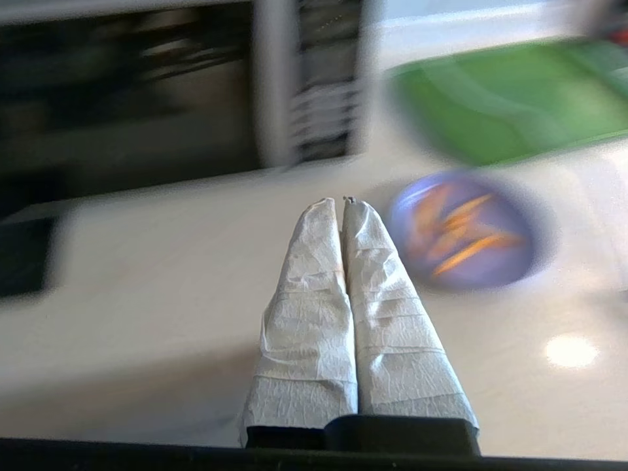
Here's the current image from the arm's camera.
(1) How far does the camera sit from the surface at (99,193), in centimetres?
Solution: 57.1
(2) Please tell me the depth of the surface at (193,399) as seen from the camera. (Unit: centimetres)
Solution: 43.8
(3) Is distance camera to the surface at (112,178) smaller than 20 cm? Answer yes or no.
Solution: No.
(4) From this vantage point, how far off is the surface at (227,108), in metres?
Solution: 0.515
